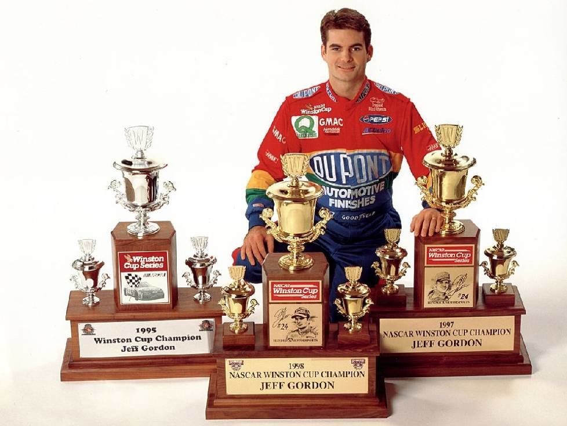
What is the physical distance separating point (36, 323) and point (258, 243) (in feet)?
3.67

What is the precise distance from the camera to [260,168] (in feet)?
15.5

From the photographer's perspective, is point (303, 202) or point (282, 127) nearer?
point (303, 202)

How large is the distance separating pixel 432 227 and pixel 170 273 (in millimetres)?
1051

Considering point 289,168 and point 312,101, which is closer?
point 289,168

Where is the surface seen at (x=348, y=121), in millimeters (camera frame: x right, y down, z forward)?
(279, -396, 4609)

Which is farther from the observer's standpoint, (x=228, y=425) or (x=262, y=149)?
(x=262, y=149)

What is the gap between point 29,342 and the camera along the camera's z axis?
465 cm

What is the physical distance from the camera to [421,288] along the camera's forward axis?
4.23 m

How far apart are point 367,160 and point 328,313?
920mm

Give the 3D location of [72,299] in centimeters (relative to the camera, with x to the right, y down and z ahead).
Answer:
(-87, 36, 442)

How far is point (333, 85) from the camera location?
15.1ft

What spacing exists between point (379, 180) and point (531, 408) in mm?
1210

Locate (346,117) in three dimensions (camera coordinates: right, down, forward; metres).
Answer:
(0.27, -0.41, 4.61)

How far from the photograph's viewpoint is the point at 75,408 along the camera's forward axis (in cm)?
411

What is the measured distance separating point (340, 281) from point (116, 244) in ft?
3.51

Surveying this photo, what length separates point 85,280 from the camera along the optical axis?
4.35m

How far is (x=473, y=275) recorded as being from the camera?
165 inches

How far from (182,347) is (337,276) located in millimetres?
803

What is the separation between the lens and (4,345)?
4621 millimetres

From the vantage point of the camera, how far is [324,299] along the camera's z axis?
392 cm
